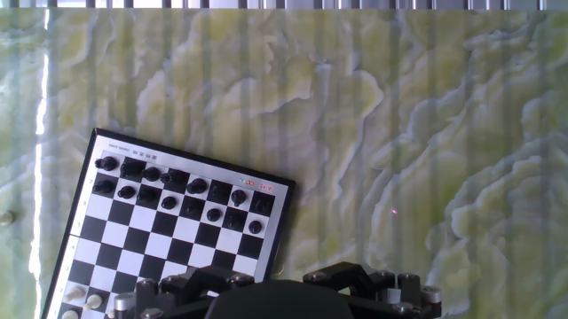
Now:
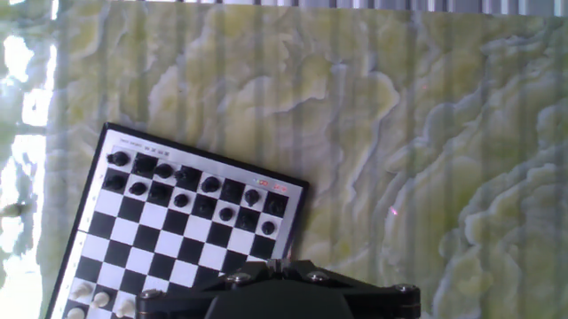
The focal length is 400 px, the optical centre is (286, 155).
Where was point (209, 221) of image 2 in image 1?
[198, 222]
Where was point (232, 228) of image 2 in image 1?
[220, 228]
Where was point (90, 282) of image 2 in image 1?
[83, 285]
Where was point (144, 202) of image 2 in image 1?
[133, 205]
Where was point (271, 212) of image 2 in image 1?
[257, 211]
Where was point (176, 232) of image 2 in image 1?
[165, 234]
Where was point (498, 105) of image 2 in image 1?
[482, 99]
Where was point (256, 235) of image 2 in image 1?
[243, 234]
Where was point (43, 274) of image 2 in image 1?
[38, 278]
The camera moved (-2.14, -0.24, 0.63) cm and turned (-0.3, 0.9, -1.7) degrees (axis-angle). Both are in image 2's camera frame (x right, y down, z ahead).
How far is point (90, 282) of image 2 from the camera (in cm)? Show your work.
In image 1: (83, 285)
Lens distortion: small
Without the rotation = (83, 285) rotated by (0.3, -0.9, 1.7) degrees = (72, 278)
Parallax in x = 72 − 90 = -18 px
Pixels from centre = 72 − 286 = -214 px
Depth = (focal length × move right − pixels from centre × move ahead) / parallax = (400 × (-2.14) − (-214) × 0.63) / (-18) = (-856 − (-134.82)) / (-18) = -721.18 / (-18) = 40.1 cm
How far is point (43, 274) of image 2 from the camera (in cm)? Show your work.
In image 1: (38, 278)
Lens distortion: small
Without the rotation = (38, 278) rotated by (0.3, -0.9, 1.7) degrees = (26, 269)
Parallax in x = 26 − 43 = -17 px
Pixels from centre = 26 − 286 = -260 px
Depth = (focal length × move right − pixels from centre × move ahead) / parallax = (400 × (-2.14) − (-260) × 0.63) / (-17) = (-856 − (-163.8)) / (-17) = -692.2 / (-17) = 40.7 cm
